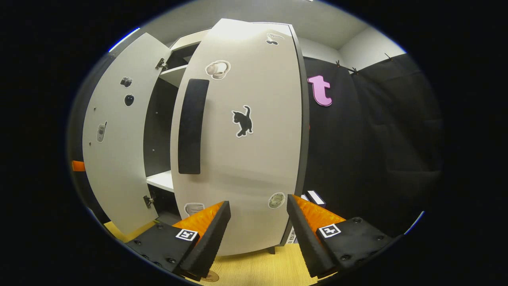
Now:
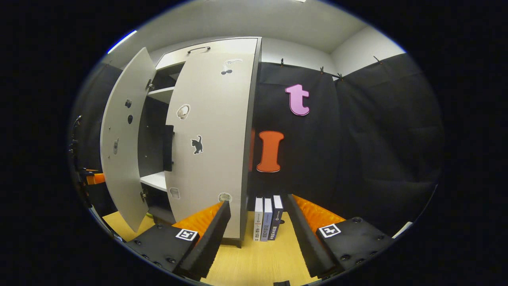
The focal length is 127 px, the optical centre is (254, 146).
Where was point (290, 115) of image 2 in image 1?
[314, 105]
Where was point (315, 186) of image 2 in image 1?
[340, 181]
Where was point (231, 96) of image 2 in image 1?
[279, 68]
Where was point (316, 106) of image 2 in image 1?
[337, 97]
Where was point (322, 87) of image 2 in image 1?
[340, 79]
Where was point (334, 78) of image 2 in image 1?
[350, 72]
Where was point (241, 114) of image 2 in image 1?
[294, 89]
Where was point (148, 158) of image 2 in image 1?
[156, 152]
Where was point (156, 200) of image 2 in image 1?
[168, 206]
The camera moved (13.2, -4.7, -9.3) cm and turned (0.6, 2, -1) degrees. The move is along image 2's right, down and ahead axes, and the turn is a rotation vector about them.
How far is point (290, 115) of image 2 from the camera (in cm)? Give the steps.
Match in image 1: (314, 105)
Lens distortion: too large to triangulate
Depth: about 87.4 cm
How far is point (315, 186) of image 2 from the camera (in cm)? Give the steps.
Match in image 1: (340, 181)
Lens distortion: too large to triangulate
Depth: about 87.5 cm
